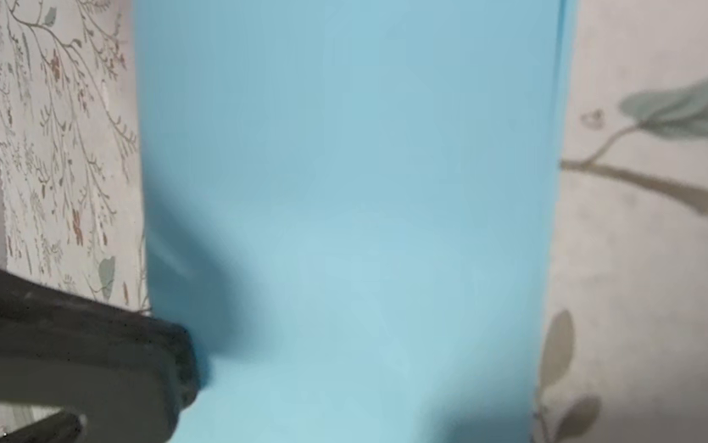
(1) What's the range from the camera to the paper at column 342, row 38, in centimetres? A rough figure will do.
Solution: approximately 9 centimetres
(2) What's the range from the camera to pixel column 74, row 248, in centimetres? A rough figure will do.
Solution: approximately 32 centimetres
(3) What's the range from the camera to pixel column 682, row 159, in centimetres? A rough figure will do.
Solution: approximately 6 centimetres
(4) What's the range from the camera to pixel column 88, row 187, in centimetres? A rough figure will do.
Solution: approximately 28 centimetres
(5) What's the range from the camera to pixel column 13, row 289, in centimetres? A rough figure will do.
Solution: approximately 12 centimetres
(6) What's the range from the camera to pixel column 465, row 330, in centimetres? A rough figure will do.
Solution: approximately 9 centimetres
